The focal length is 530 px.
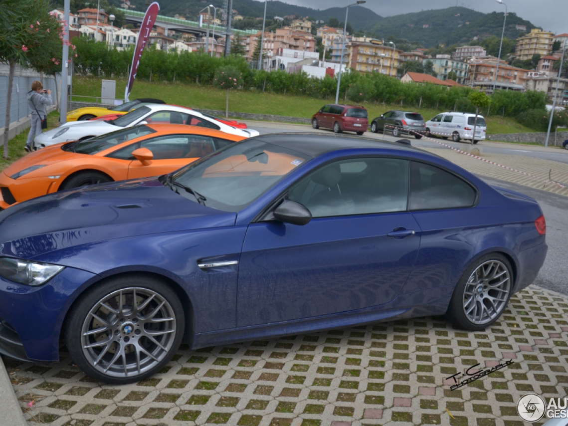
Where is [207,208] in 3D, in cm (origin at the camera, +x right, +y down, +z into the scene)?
(-54, -3, 369)

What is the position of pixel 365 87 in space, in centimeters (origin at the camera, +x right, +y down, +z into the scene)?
(789, -1225, 5127)

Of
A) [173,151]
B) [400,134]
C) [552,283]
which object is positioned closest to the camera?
[552,283]

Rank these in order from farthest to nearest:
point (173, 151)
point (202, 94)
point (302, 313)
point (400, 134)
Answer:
point (202, 94) → point (400, 134) → point (173, 151) → point (302, 313)

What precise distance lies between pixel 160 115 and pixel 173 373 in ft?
33.7

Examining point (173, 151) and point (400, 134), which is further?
point (400, 134)

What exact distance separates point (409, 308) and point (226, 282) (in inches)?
64.3

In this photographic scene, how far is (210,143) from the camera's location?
7.89 m

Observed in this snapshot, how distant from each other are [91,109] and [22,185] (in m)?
12.5

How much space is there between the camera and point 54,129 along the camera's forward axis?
10437 mm

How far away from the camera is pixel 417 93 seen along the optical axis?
5529 centimetres

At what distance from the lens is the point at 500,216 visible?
15.0ft

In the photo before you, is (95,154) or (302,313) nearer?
(302,313)

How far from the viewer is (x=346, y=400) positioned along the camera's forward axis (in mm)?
3398

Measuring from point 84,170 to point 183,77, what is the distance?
134 feet

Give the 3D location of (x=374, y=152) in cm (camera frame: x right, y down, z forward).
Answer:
(72, -48, 421)

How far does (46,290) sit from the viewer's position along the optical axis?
9.89 ft

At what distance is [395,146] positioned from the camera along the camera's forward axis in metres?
4.50

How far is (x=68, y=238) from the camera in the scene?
3.19 m

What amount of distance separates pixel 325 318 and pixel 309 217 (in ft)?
2.79

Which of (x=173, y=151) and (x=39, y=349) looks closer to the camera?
(x=39, y=349)

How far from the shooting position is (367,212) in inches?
157

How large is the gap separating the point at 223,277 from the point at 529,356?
261cm
